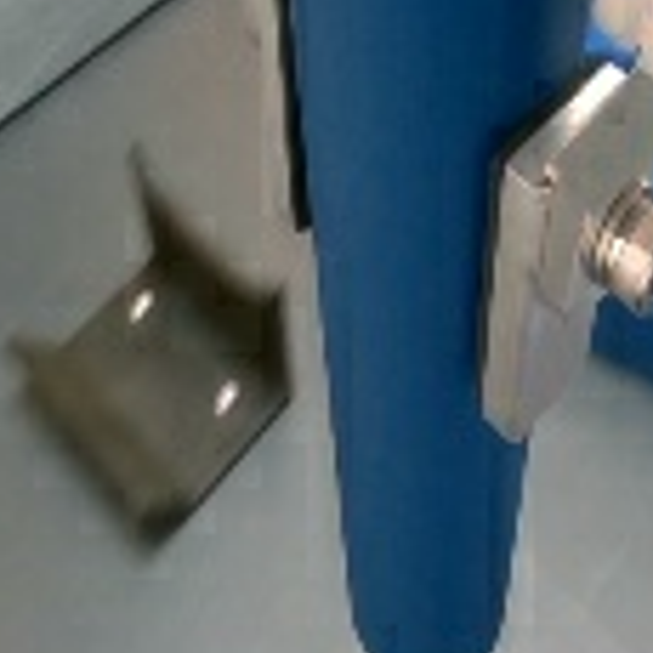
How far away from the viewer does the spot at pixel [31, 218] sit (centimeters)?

59.8

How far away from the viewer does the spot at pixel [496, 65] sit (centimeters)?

10.5

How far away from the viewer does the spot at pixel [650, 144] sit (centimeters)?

10.4

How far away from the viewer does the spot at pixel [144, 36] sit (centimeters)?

67.9

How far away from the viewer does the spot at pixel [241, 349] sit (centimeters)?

52.1

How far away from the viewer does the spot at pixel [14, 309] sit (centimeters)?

56.1

